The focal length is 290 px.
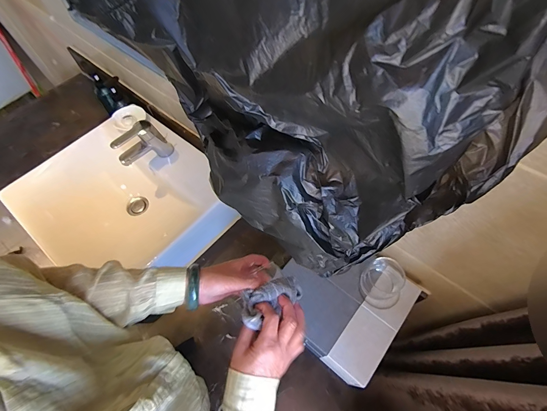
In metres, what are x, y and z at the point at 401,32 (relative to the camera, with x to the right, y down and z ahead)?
(0.043, -0.058, 0.097)

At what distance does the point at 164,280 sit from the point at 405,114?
0.387 metres

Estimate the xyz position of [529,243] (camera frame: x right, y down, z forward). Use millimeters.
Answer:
(316, 47, 355)

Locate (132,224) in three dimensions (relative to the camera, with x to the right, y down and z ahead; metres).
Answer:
(-0.383, 0.052, 0.777)

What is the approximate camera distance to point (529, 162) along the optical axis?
0.952ft

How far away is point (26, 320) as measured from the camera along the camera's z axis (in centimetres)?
26.5

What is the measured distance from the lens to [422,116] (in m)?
0.108

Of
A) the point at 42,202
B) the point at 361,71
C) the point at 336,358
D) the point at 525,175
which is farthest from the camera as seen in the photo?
the point at 42,202

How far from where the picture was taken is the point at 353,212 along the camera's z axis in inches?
7.06

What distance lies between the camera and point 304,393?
2.003 feet

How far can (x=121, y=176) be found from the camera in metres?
0.804

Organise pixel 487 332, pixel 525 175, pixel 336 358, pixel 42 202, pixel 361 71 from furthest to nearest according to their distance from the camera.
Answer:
pixel 42 202
pixel 336 358
pixel 487 332
pixel 525 175
pixel 361 71

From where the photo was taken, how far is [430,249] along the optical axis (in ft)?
1.645

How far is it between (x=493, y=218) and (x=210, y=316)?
58.4 centimetres

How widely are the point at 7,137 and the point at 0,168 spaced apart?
12.4cm

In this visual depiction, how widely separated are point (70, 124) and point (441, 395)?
1222mm

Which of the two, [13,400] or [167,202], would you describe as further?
[167,202]

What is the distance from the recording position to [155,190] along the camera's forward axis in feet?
2.641

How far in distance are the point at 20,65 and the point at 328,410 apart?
73.04 inches

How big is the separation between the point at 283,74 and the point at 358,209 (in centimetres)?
9.2

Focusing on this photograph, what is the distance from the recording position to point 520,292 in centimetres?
42.5

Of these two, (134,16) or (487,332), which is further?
(487,332)

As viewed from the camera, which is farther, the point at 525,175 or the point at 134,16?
the point at 525,175
